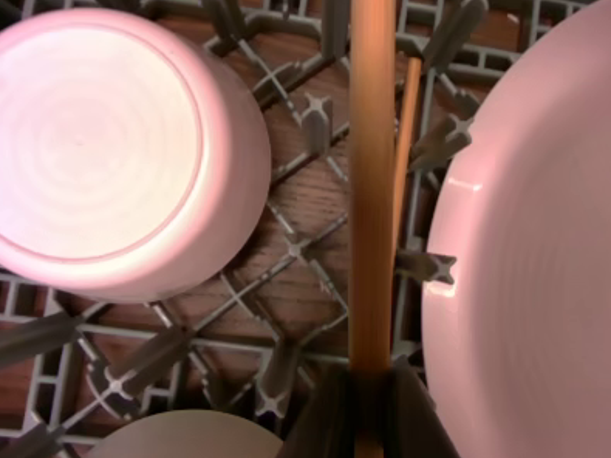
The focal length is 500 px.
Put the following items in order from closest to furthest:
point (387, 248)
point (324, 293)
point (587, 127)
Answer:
point (387, 248) → point (587, 127) → point (324, 293)

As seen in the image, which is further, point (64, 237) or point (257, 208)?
point (257, 208)

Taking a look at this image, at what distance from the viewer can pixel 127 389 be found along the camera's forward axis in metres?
0.18

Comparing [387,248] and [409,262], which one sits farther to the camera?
[409,262]

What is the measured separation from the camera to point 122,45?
0.18 m

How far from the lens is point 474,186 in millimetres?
208

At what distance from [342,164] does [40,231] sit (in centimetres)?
13.7

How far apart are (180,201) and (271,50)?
4.98 inches

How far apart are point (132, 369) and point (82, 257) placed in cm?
4.2

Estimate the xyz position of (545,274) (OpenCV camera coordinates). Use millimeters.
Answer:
(93, 18, 186)

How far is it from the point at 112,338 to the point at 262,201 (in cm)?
11.0

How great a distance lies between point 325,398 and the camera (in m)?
0.08

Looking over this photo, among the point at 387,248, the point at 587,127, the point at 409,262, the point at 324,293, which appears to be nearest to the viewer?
the point at 387,248

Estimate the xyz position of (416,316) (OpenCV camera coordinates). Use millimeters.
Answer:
(56, 44, 249)

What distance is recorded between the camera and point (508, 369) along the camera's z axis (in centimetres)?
19.5

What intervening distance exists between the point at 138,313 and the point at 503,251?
6.96 inches

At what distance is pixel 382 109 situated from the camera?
0.262 feet

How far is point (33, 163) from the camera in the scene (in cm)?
18.0

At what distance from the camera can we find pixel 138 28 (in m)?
0.18

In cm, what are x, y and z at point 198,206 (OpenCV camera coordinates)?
(-3.6, -0.8, 17.9)

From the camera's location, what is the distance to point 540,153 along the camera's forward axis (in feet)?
0.61

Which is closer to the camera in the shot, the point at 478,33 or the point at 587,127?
the point at 587,127

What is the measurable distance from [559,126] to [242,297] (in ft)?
0.50
